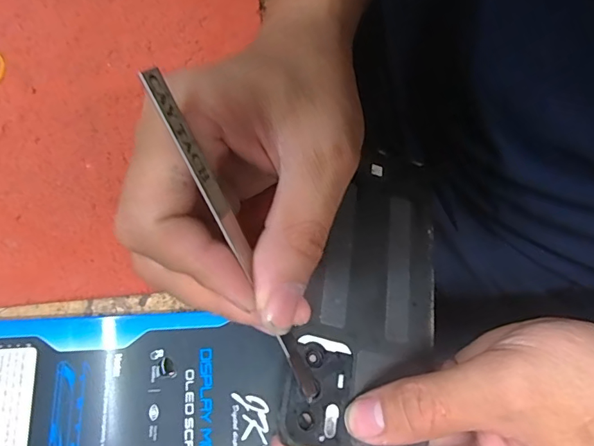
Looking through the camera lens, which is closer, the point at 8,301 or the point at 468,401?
the point at 468,401

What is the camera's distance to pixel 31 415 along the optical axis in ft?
0.64

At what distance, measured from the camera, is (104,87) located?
0.26 m

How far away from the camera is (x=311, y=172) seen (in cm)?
15.8

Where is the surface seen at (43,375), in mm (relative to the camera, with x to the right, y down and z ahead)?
(-113, 68, 200)

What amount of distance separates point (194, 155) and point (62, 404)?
0.14 metres

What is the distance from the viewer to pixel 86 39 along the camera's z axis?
264 millimetres

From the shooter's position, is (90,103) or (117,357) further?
(90,103)

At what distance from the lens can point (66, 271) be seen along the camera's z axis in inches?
8.78

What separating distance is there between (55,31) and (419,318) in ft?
0.86

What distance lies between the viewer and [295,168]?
0.16 m

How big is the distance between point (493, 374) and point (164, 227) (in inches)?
5.01

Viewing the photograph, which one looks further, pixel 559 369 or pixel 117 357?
pixel 117 357

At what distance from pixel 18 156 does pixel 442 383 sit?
9.39 inches

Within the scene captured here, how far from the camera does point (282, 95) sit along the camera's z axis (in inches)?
6.26

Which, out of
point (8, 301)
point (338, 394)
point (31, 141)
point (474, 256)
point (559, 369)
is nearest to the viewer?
point (559, 369)

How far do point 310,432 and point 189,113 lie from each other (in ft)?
0.43

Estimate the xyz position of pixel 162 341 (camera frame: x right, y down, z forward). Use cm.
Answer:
(-6.1, 5.4, 20.4)

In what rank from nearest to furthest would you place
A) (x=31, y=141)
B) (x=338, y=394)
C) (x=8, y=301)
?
1. (x=338, y=394)
2. (x=8, y=301)
3. (x=31, y=141)

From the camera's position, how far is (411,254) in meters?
0.23

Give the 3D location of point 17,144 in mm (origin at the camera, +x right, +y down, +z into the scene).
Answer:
(-154, -43, 245)

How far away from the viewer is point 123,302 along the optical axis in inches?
8.82

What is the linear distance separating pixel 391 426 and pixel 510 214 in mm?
227
